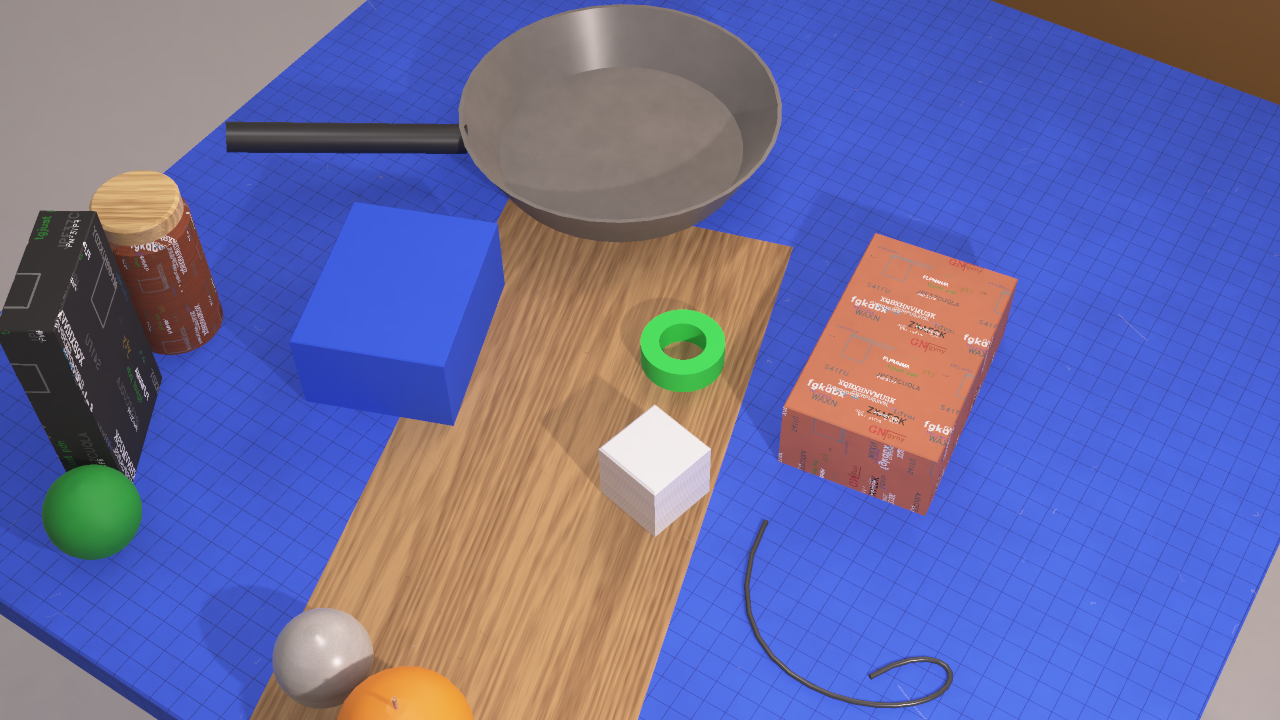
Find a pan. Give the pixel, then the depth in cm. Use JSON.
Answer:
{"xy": [590, 122], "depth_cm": 121.6}

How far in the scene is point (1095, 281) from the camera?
1111 millimetres

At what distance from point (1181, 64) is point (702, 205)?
43.4 centimetres

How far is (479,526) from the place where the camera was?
98.7cm

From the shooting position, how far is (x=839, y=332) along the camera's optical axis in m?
1.01

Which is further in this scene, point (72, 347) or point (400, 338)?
point (400, 338)

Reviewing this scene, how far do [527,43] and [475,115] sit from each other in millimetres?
86

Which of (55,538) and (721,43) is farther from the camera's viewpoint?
(721,43)

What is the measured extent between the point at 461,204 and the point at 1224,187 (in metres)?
0.57

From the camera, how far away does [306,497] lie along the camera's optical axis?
39.48 inches

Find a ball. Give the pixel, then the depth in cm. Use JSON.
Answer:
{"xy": [92, 512], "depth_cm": 93.5}

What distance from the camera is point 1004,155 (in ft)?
3.92

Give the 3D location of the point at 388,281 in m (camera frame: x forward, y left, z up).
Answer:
(1.034, 0.166, 0.052)

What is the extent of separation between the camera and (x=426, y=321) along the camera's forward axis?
1.01 metres

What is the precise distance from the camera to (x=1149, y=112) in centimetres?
122.2

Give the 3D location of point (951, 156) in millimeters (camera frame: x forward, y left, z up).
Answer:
(1193, -237, 155)

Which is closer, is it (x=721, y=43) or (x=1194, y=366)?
(x=1194, y=366)

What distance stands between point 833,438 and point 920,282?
0.439ft

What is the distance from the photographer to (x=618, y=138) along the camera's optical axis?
1.20 m
